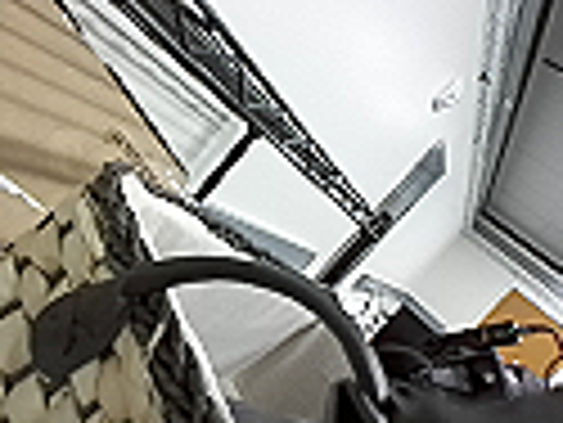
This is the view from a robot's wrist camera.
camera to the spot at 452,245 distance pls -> 4.086 meters from the camera.
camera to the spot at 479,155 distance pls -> 2.280 meters from the camera.
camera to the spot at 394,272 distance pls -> 3.051 meters from the camera.
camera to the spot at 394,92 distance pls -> 1.205 meters from the camera.
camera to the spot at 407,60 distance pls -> 1.138 meters from the camera.
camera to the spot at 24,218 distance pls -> 0.300 meters from the camera.
